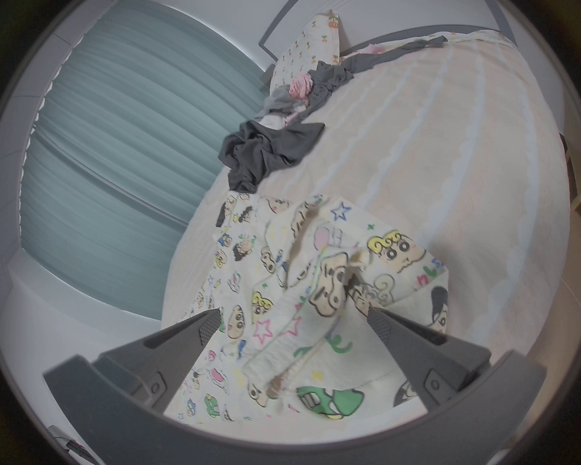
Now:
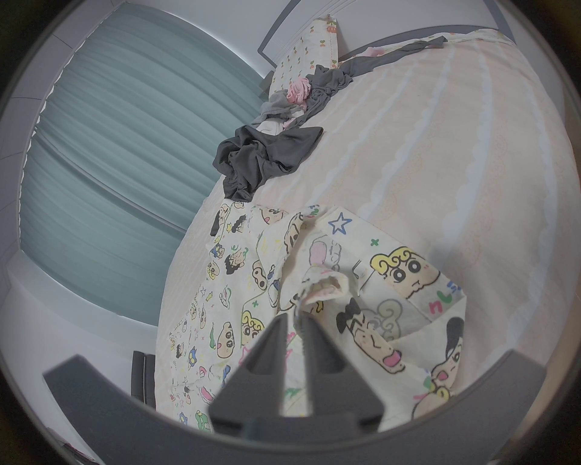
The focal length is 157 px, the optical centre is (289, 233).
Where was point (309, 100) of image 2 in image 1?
[311, 95]
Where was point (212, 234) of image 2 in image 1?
[218, 225]
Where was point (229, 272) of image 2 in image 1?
[237, 259]
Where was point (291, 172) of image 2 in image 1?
[294, 165]
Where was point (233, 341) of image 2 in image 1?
[243, 322]
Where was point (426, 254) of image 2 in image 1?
[414, 236]
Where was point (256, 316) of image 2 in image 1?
[266, 296]
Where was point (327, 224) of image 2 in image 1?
[329, 212]
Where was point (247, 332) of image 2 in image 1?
[258, 311]
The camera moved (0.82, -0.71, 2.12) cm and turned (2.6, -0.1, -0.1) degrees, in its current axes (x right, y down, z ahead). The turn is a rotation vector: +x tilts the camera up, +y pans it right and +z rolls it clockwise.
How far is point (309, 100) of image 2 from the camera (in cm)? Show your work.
Same point in image 1: (311, 95)
Lens distortion: too large to triangulate
Estimated depth: about 38.6 cm
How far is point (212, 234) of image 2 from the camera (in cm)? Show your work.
Same point in image 1: (218, 225)
Lens distortion: small
Without the rotation = (218, 225) rotated by (-2.6, 0.1, 0.1) degrees = (218, 232)
Shift in x = 218 - 212 = 6 px, too small to triangulate
Estimated depth: about 40.5 cm
